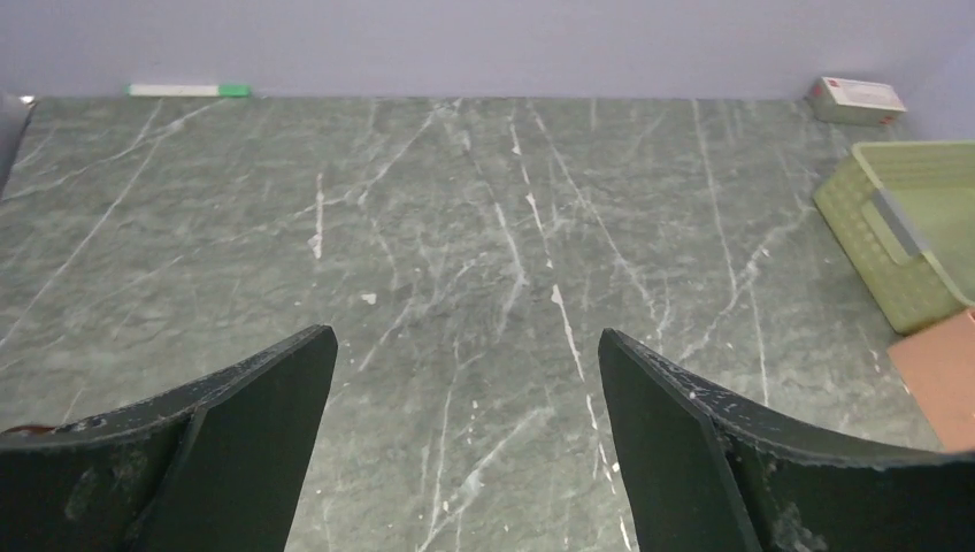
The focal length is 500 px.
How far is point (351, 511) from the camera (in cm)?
36.4
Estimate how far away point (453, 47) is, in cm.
56.1
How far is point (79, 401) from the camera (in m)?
0.373
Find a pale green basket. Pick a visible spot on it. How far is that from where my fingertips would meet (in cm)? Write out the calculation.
Where the fingertips would meet: at (465, 337), depth ≈ 14.9 cm
Pale green basket: at (898, 255), depth ≈ 50.7 cm
Forward = object depth − fingertip depth = 50.7 − 14.9 = 35.8 cm
Right of the fingertips ≈ 43.3 cm
Down from the fingertips ≈ -4.2 cm
Distance = √(forward² + right² + down²) = √(35.8² + 43.3² + (-4.2)²) = 56.3 cm
